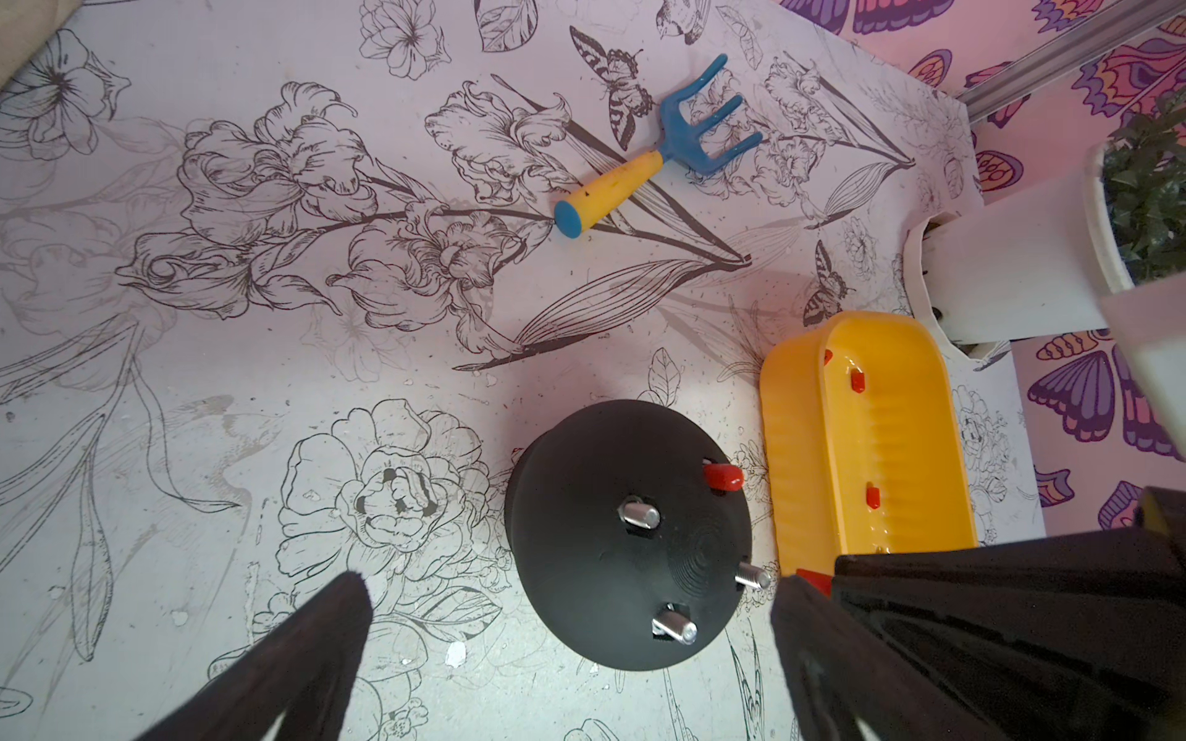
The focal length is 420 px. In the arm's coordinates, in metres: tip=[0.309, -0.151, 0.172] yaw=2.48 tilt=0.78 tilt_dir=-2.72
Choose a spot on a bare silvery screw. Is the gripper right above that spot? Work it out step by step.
Bare silvery screw: pixel (669, 623)
Spot straight below the gripper: (454, 514)
Offset right in the image ~ 0.061 m
Offset up in the image ~ -0.028 m
Image right, in the arm's axes = (cos(yaw), sin(yaw)) = (cos(2.48), sin(2.48)) = (-0.789, 0.614)
Image up, in the arm's axes = (-sin(yaw), cos(yaw)) = (-0.614, -0.789)
Move = offset right * image right + offset up * image up = 0.061 * (-0.789, 0.614) + (-0.028) * (-0.614, -0.789) = (-0.031, 0.060) m
Goal = tip + move = (0.309, -0.151) + (-0.031, 0.060) = (0.278, -0.091) m
Length of the move = sqrt((-0.031)**2 + 0.060**2) = 0.068 m
Lined up (within 0.02 m)? 0.068 >= 0.02, so no
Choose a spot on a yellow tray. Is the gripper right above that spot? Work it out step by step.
Yellow tray: pixel (846, 441)
Spot straight below the gripper: (454, 514)
Offset right in the image ~ 0.352 m
Offset up in the image ~ 0.042 m
Image right, in the arm's axes = (cos(yaw), sin(yaw)) = (cos(2.48), sin(2.48)) = (-0.789, 0.614)
Image up, in the arm's axes = (-sin(yaw), cos(yaw)) = (-0.614, -0.789)
Move = offset right * image right + offset up * image up = 0.352 * (-0.789, 0.614) + 0.042 * (-0.614, -0.789) = (-0.304, 0.183) m
Goal = tip + move = (0.309, -0.151) + (-0.304, 0.183) = (0.005, 0.032) m
Length of the move = sqrt((-0.304)**2 + 0.183**2) = 0.355 m
Lined up (within 0.02 m)? 0.355 >= 0.02, so no
